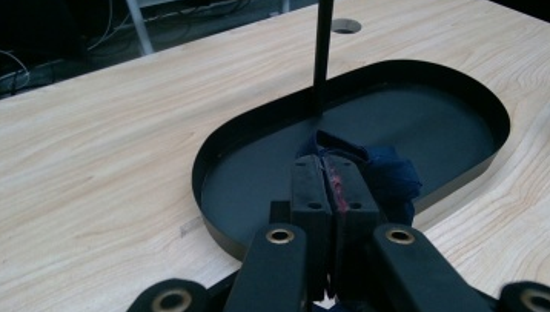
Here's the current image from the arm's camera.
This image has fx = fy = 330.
Please report the distance between the lens and the point at (185, 56). roughly 0.440 m
Say the depth of the point at (527, 111). roughly 0.342 m
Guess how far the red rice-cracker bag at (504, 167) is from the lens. No red rice-cracker bag in view, so I can't say.
